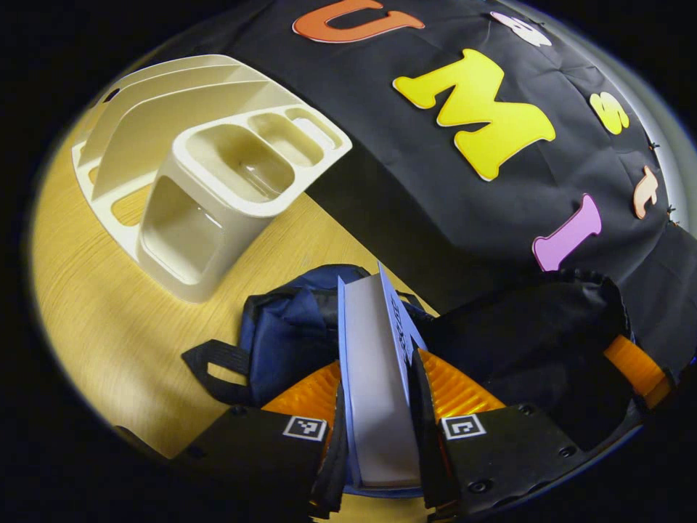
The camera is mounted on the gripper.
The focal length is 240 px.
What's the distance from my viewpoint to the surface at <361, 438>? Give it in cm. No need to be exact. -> About 8cm.
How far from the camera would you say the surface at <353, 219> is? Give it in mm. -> About 541mm.
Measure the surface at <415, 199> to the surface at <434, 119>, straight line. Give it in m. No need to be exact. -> About 0.22m.
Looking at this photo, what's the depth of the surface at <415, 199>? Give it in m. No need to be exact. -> About 0.48m.
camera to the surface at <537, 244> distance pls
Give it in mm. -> About 451mm.
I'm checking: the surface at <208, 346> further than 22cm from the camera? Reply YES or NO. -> NO.
